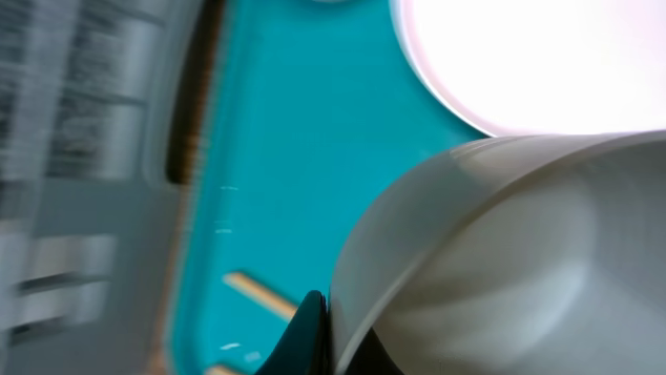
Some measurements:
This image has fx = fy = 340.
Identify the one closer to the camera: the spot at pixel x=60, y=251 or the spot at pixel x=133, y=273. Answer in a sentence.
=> It looks like the spot at pixel x=60, y=251 is nearer.
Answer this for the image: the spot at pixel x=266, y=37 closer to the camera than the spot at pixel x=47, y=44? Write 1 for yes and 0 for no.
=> 0
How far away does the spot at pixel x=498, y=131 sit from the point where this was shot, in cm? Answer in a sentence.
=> The depth is 17.5 cm.
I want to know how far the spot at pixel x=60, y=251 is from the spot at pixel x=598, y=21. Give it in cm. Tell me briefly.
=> Close to 30.8 cm.
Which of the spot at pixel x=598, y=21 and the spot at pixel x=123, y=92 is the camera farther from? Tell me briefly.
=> Looks like the spot at pixel x=123, y=92.
